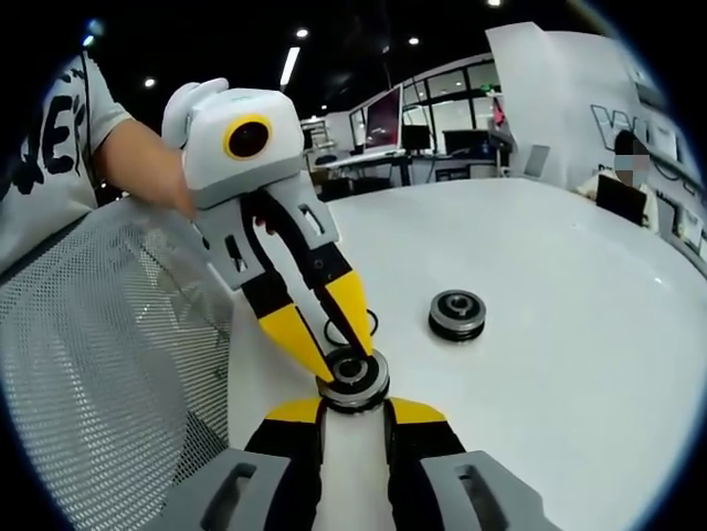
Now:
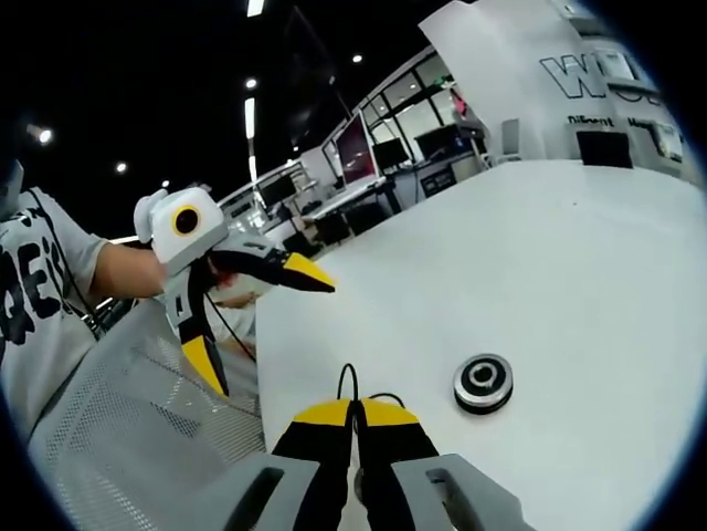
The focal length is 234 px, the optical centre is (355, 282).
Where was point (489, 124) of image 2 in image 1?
[520, 142]
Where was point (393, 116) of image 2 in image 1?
[429, 105]
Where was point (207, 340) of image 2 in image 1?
moved
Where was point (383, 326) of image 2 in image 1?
[373, 260]
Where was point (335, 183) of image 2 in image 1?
[352, 150]
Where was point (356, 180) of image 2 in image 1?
[376, 147]
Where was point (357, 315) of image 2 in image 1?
[349, 249]
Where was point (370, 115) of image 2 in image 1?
[410, 96]
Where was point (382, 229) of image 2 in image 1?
[389, 194]
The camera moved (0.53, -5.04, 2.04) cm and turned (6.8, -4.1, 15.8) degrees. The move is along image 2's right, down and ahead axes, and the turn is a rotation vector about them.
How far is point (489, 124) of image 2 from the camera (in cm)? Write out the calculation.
Same point in image 1: (520, 142)
Lens distortion: too large to triangulate
Depth ~ 148.0 cm
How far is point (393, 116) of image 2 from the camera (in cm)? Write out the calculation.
Same point in image 1: (429, 105)
Lens distortion: too large to triangulate
Depth ~ 293.5 cm
